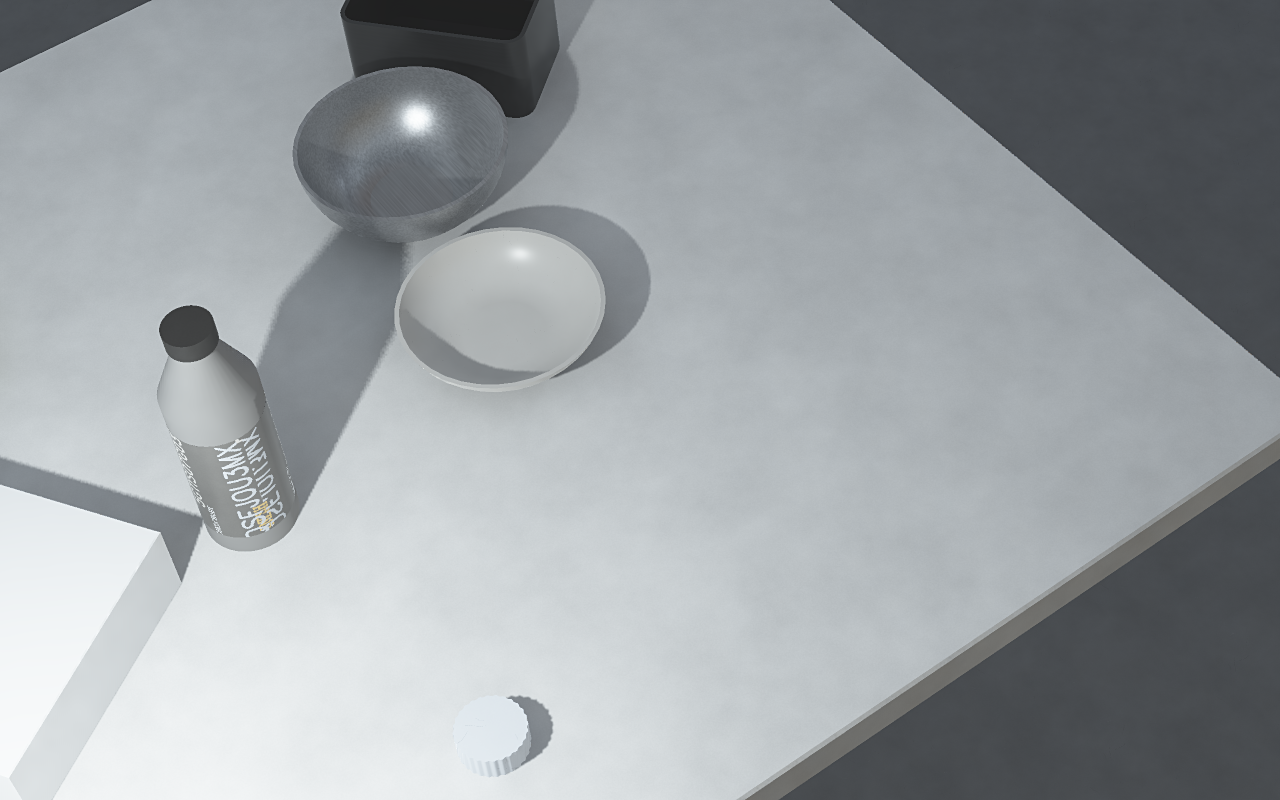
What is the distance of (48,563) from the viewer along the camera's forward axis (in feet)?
4.01

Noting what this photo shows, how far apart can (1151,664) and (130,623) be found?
1041 mm

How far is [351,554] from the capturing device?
4.201 feet

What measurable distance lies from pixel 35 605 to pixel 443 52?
48.6 cm

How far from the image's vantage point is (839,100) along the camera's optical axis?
58.77 inches

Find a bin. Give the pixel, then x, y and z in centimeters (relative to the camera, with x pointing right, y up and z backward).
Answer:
[468, 57], at (-11.7, 23.4, -146.6)

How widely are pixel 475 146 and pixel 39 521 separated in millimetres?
403

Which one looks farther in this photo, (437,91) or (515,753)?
(437,91)

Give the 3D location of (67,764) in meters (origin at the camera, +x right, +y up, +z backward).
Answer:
(-0.320, -0.203, -1.197)

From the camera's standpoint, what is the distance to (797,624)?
1.23m

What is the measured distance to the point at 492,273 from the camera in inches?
55.08

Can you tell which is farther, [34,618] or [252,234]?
[252,234]

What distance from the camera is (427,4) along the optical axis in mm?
1555

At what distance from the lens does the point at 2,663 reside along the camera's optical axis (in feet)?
3.88

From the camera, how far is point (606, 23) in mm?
1557

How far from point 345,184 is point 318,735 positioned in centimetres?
41.9

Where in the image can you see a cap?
[492, 736]

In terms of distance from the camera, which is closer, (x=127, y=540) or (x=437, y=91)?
(x=127, y=540)

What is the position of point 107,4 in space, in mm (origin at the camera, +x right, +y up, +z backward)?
(-643, 477, -2587)
